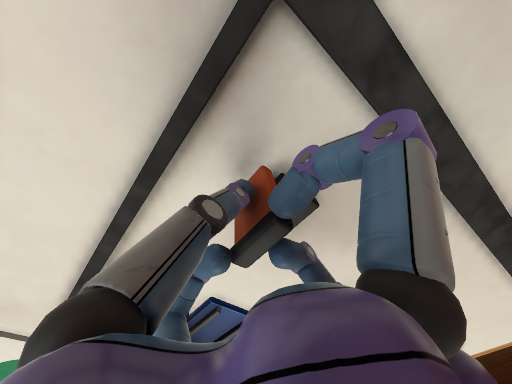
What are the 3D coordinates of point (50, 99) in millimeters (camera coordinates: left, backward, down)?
(179, -170, -81)

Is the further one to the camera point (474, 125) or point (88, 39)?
point (474, 125)

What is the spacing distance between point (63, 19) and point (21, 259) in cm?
31.1

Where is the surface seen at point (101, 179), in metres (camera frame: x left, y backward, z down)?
(0.167, -0.211, -0.014)

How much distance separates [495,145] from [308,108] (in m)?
0.21

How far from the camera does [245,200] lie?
138mm

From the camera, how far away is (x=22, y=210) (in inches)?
8.95

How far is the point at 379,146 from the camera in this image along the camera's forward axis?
0.07 metres

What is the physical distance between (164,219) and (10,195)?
0.16 metres

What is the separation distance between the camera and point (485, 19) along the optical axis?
0.504 feet

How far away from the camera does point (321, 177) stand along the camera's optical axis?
103 millimetres

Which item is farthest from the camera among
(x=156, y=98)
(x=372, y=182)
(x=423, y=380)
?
(x=156, y=98)

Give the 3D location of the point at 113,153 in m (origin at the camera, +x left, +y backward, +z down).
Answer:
(0.144, -0.197, -0.039)

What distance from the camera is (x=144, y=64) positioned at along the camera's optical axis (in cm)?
16.0

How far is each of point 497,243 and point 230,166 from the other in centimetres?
38.6

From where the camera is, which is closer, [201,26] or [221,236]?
[201,26]

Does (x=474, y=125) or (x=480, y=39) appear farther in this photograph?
(x=474, y=125)

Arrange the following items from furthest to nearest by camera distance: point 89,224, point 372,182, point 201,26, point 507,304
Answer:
1. point 507,304
2. point 89,224
3. point 201,26
4. point 372,182

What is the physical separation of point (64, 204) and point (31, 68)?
0.455 ft

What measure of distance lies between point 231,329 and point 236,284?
0.13 metres

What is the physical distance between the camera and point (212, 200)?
106 mm

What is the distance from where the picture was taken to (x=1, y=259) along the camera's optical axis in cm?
26.7

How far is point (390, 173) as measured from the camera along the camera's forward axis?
65 millimetres
